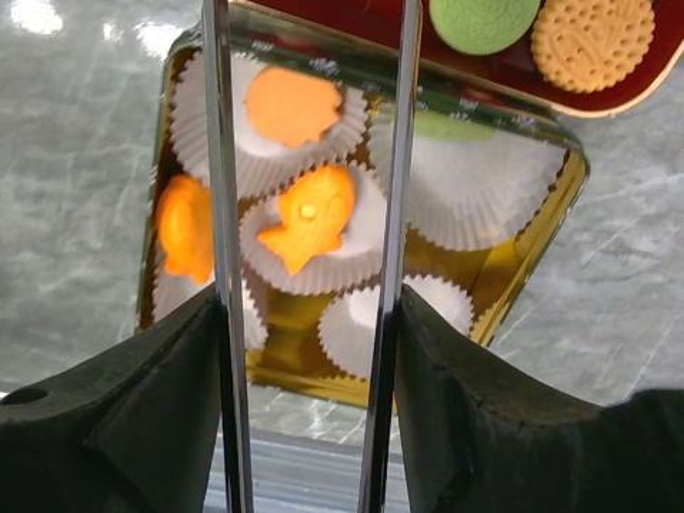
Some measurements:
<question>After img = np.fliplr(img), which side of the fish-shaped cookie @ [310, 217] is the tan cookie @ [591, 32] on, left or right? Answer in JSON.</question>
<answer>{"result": "left"}</answer>
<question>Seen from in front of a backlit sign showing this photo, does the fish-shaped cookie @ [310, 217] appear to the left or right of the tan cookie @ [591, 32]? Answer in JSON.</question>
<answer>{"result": "left"}</answer>
